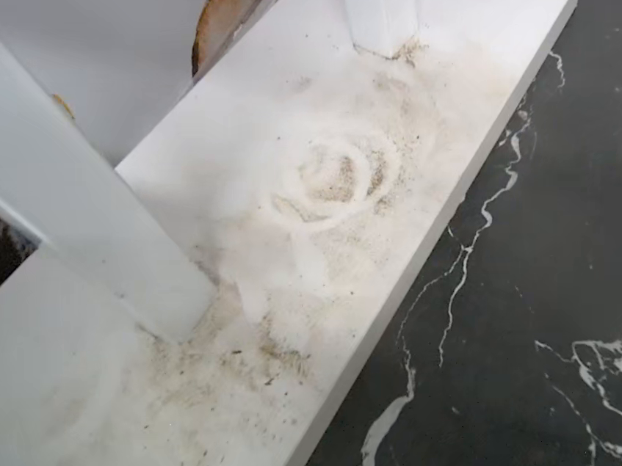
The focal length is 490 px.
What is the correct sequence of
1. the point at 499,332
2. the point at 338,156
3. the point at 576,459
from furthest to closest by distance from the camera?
the point at 338,156 > the point at 499,332 > the point at 576,459

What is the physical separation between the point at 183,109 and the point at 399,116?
0.336 feet

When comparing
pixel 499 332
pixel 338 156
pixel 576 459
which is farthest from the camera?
pixel 338 156

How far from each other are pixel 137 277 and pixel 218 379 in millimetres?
40

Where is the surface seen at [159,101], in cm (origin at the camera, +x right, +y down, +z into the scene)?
(-8.7, -7.3, 32.4)

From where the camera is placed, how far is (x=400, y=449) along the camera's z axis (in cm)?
15.6

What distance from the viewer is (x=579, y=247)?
175 mm

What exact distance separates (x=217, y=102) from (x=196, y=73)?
104mm

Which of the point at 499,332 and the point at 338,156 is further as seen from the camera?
the point at 338,156

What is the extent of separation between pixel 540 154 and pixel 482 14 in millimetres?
77

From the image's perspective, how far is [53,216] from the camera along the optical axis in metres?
0.140

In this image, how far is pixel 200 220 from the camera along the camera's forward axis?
210mm

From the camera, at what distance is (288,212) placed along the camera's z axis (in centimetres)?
20.2

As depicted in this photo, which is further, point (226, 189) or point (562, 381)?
point (226, 189)

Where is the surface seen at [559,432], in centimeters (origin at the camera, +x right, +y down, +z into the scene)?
(8.0, 6.1, 14.4)

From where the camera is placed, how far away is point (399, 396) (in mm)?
165

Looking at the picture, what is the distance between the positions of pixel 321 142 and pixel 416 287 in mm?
73

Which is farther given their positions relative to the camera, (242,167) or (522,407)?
(242,167)

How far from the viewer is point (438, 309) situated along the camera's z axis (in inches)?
7.01

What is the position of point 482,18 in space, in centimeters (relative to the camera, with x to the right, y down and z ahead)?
(8.4, -9.7, 23.3)

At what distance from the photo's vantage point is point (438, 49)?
0.229 meters

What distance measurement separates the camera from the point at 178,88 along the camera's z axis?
33.2 cm
